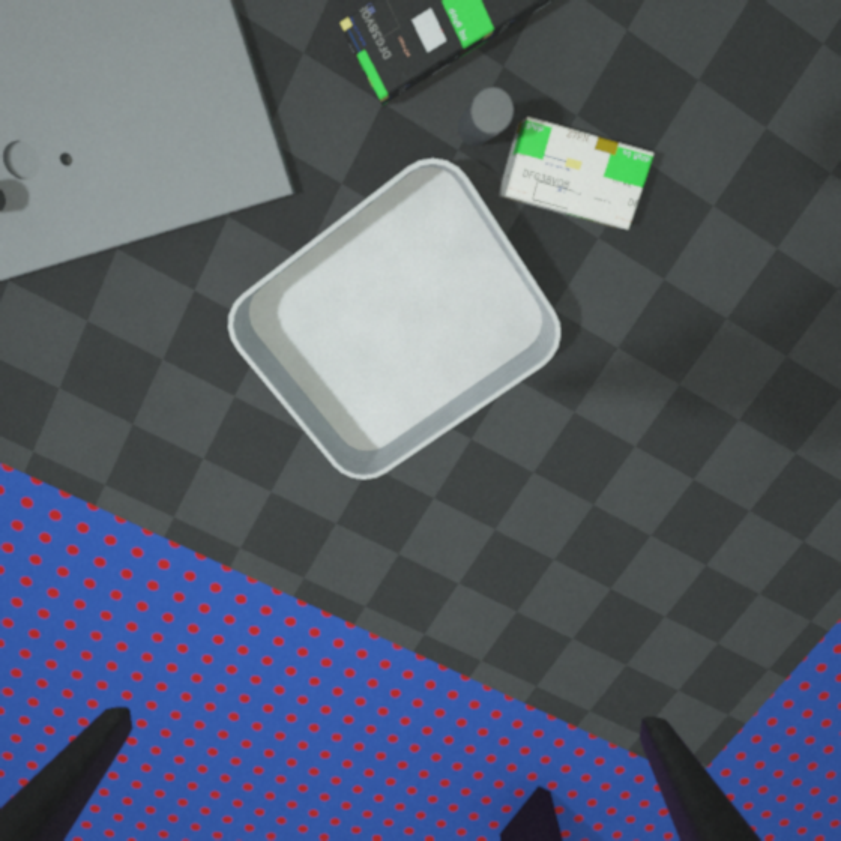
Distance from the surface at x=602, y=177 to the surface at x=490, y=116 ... 0.073 m
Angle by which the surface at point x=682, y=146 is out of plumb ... 90 deg
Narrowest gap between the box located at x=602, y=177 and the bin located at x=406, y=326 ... 0.011 m
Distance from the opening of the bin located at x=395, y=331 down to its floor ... 0.034 m
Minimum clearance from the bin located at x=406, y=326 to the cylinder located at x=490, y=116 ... 0.014 m
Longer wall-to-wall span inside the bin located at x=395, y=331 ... 0.129 m
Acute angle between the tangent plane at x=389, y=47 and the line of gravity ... 90 deg
